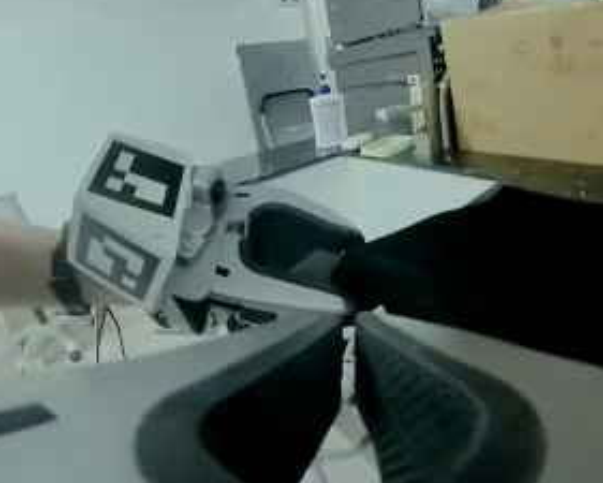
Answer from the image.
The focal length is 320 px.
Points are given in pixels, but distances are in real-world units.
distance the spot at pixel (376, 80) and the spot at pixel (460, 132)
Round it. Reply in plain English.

Straight-line distance, the spot at pixel (376, 80) to the spot at pixel (460, 132): 58 cm.

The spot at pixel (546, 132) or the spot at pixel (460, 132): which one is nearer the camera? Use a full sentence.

Of the spot at pixel (460, 132) and the spot at pixel (546, 132), the one nearer the lens is the spot at pixel (546, 132).

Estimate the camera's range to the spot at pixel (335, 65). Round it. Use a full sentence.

By my estimate, the spot at pixel (335, 65) is 121 cm from the camera.

